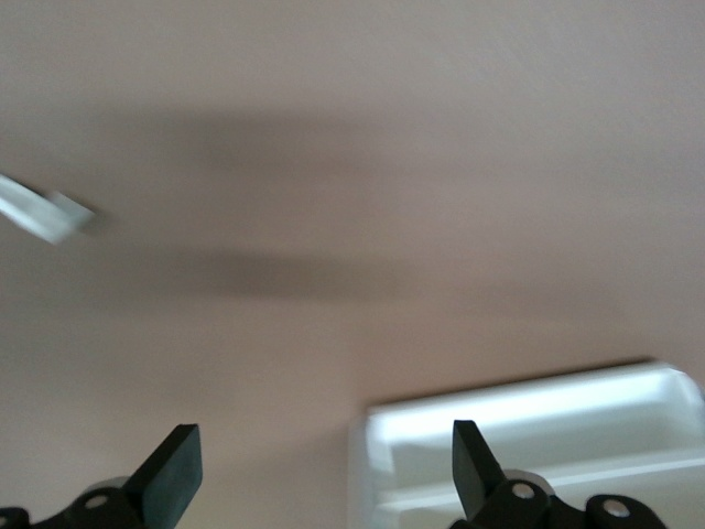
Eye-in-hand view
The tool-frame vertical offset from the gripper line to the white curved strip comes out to three inches up.
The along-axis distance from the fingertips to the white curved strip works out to five inches.
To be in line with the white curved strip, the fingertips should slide eight inches left.
